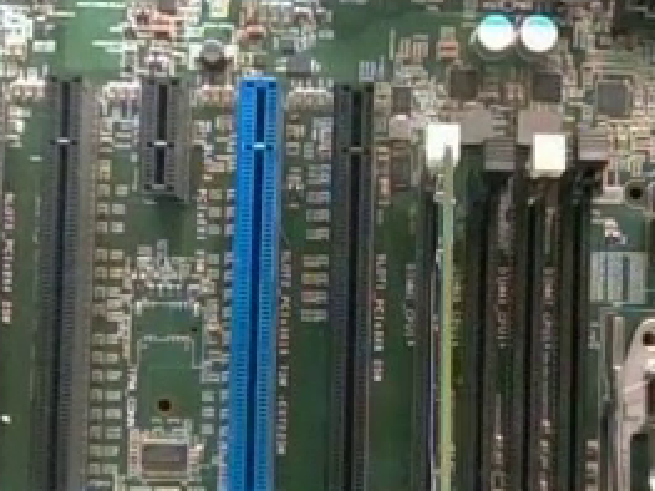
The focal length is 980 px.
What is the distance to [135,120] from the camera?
0.22 metres

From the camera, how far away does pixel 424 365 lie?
21.5 centimetres

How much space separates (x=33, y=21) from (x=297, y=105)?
62 millimetres

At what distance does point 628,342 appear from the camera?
0.21 meters

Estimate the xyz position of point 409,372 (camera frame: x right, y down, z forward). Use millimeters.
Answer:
(18, 28, 216)

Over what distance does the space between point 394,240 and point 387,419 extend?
4.0cm

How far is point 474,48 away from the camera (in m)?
0.22

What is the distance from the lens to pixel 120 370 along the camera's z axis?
0.717ft

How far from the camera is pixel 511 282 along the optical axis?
21.5 centimetres

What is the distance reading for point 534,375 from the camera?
0.698ft

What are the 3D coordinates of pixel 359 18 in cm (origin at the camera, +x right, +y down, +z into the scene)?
(0.8, -5.1, 22.4)

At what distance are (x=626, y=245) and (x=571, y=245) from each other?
14mm

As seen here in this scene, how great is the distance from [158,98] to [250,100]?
20 mm

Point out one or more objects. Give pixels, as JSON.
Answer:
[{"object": "ram", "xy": [447, 387]}]

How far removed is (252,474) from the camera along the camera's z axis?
20.9cm
